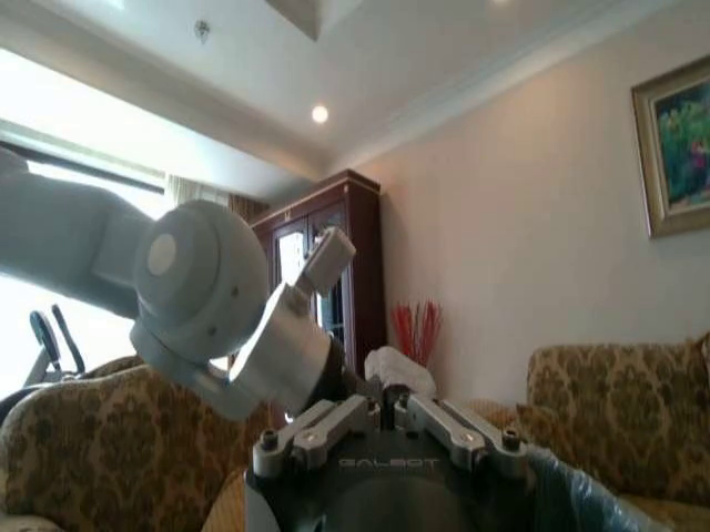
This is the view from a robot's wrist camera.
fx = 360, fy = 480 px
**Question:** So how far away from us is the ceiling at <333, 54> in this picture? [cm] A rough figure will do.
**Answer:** Approximately 249 centimetres.

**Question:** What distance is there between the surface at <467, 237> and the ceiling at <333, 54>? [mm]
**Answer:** Approximately 1372 millimetres.

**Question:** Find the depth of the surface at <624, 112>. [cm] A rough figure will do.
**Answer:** Approximately 209 centimetres.

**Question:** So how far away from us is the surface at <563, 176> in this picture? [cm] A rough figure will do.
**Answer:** Approximately 228 centimetres.

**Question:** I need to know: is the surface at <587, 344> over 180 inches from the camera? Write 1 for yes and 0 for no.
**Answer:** 0

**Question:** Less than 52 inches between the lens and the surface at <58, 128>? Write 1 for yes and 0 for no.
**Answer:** 0

